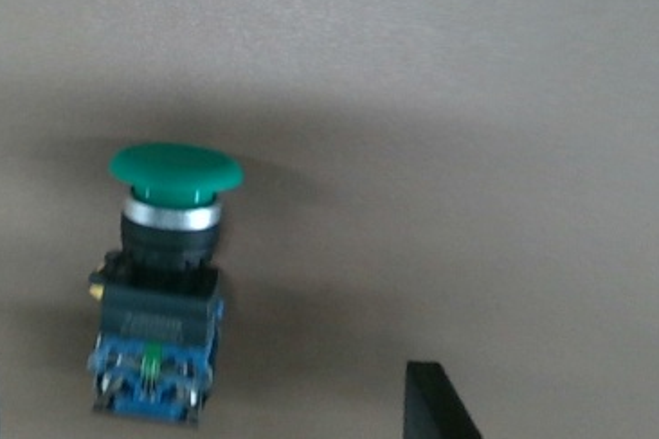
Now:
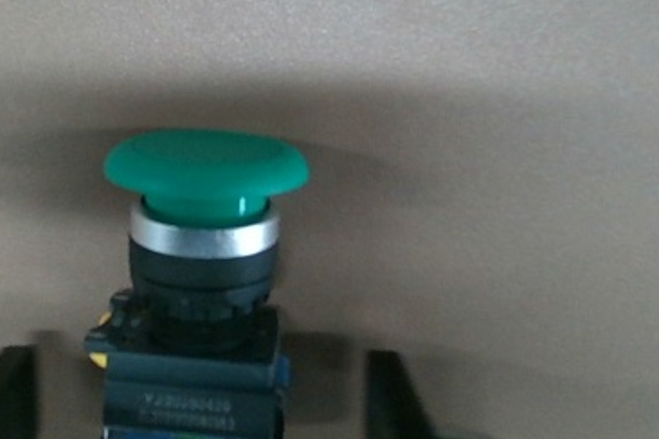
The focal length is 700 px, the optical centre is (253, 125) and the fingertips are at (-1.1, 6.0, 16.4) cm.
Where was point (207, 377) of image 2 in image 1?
[167, 306]
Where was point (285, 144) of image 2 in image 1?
[230, 157]
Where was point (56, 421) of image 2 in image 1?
[63, 334]
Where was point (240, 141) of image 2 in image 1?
[200, 152]
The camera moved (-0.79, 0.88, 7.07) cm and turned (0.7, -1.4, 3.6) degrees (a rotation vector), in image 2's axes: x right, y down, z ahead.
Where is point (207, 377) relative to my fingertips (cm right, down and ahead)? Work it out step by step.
Same point in image 1: (167, 306)
Lens distortion: small
Without the rotation = (167, 306) rotated by (-0.7, 1.4, -3.6) degrees = (196, 319)
Disparity in y = 319 − 377 = -58 px
Pixels from centre = 319 − 125 = 194 px
Depth = (focal length × move down − pixels from centre × move ahead) ÷ disparity = (700 × 0.88 − 194 × 7.07) ÷ (-58) = (616 − 1371.58) ÷ (-58) = -755.58 ÷ (-58) = 13.0 cm
Right of the camera = (x − centre x) × depth ÷ focal length = (207 − 253) × 13.0 ÷ 700 = -0.9 cm
Down from the camera = (y − centre y) × depth ÷ focal length = (377 − 125) × 13.0 ÷ 700 = 4.7 cm
Offset = (right, down, depth) − fingertips = (-0.9, 4.7, 13.0) − (-1.1, 6.0, 16.4) = (0.2, -1.3, -3.4) cm
Is that point where the fingertips would close? maybe
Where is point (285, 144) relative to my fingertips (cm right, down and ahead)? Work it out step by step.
Same point in image 1: (230, 157)
Lens distortion: small
Without the rotation = (230, 157) rotated by (-0.7, 1.4, -3.6) degrees = (249, 166)
Disparity in x = 249 − 285 = -36 px
Pixels from centre = 249 − 253 = -4 px
Depth = (focal length × move right − pixels from centre × move ahead) ÷ disparity = (700 × (-0.79) − (-4) × 7.07) ÷ (-36) = (-553 − (-28.28)) ÷ (-36) = -524.72 ÷ (-36) = 14.6 cm
Right of the camera = (x − centre x) × depth ÷ focal length = (285 − 253) × 14.6 ÷ 700 = 0.7 cm
Down from the camera = (y − centre y) × depth ÷ focal length = (144 − 125) × 14.6 ÷ 700 = 0.4 cm
Offset = (right, down, depth) − fingertips = (0.7, 0.4, 14.6) − (-1.1, 6.0, 16.4) = (1.8, -5.6, -1.8) cm
Is that point where the fingertips would close? no
